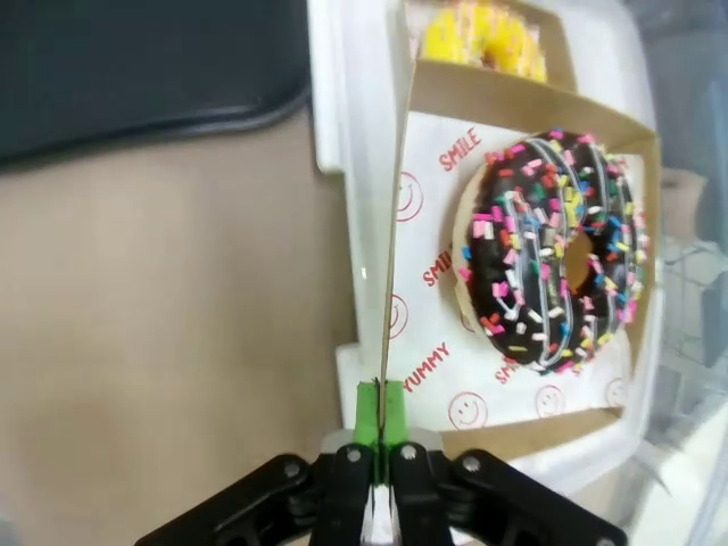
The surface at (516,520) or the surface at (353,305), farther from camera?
the surface at (353,305)
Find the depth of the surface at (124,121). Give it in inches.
7.7 inches
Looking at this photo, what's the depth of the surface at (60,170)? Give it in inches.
7.7 inches
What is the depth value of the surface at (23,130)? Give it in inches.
7.0 inches
